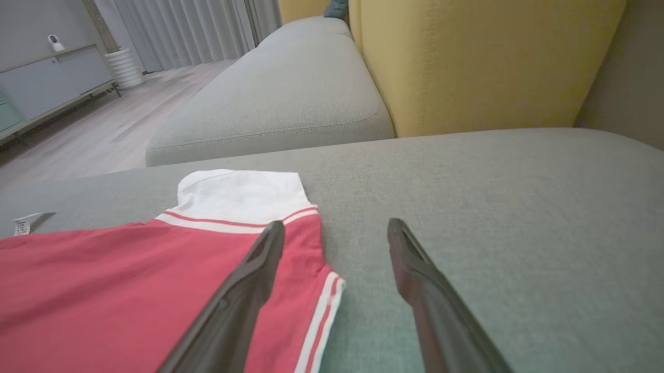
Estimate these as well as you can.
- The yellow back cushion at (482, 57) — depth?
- 372 mm
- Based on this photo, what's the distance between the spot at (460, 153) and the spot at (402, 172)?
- 82 mm
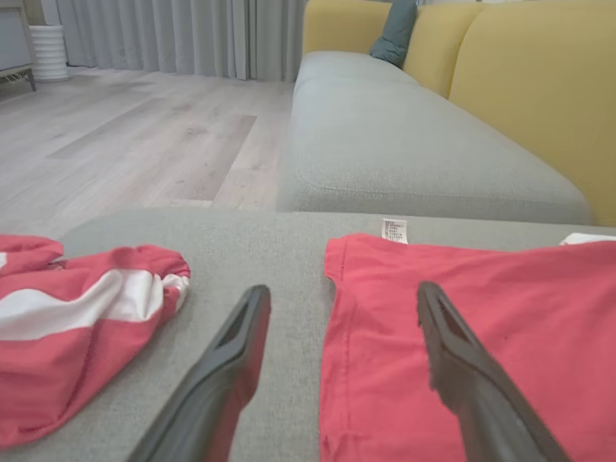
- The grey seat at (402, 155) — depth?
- 678 mm
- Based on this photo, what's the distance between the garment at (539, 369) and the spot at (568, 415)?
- 34 mm
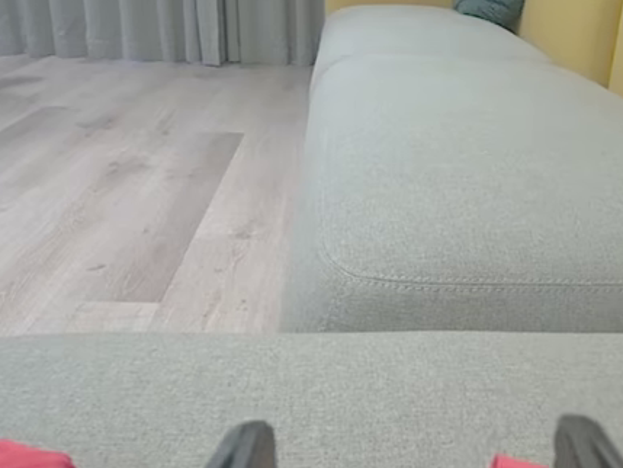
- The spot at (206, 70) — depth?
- 3519 mm
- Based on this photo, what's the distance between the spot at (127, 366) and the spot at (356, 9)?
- 2312 mm
